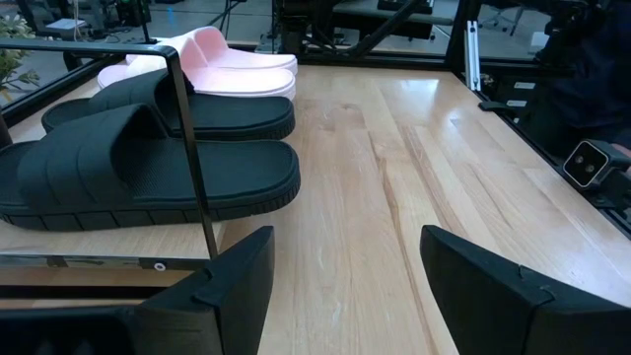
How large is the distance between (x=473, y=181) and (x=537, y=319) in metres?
0.351

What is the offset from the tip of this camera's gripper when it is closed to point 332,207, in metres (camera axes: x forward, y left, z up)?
(0.221, -0.005, -0.009)

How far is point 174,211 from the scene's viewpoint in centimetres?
22.3

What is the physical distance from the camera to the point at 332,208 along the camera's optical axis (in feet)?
1.078

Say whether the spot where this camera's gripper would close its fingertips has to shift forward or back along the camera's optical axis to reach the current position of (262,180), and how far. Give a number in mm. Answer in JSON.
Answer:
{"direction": "forward", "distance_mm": 130}

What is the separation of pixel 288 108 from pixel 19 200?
231 millimetres

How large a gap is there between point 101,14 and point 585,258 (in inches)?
170.42

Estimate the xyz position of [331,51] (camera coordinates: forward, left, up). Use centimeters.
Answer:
(72.7, -3.1, 29.4)

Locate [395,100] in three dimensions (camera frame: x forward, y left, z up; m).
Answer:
(0.569, -0.138, 0.144)

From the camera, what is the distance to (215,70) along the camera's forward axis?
432 millimetres

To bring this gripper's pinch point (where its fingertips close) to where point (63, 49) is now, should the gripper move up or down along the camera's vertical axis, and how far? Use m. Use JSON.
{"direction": "up", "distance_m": 0.074}

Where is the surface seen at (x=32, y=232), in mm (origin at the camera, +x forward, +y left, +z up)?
(227, 206, -37)

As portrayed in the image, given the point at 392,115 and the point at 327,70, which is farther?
the point at 327,70

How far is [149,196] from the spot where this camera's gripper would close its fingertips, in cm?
16.7

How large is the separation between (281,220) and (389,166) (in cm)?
16.1

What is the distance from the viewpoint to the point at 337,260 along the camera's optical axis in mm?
275

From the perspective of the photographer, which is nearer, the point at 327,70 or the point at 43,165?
the point at 43,165

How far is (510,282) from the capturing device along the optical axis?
6.5 cm

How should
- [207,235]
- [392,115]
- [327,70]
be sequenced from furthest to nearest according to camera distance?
[327,70], [392,115], [207,235]

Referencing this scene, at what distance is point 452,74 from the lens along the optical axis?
2.307 ft

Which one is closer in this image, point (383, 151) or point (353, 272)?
point (353, 272)

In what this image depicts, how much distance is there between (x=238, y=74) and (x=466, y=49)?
47.9 centimetres

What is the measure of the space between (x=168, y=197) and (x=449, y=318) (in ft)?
0.636

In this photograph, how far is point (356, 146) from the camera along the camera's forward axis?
1.416 ft

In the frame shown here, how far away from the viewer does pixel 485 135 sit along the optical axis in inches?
18.56

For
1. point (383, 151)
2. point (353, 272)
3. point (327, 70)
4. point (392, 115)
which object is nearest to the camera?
point (353, 272)

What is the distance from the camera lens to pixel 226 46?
19.73 inches
